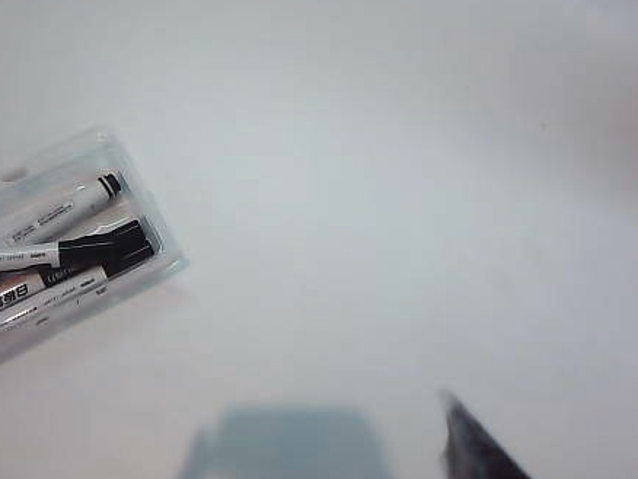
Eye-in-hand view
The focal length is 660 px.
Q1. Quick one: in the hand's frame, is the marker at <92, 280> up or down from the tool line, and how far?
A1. 17.9 cm down

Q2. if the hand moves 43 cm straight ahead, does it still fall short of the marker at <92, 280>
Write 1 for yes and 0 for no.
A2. 0

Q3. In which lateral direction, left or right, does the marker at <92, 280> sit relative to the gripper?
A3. left

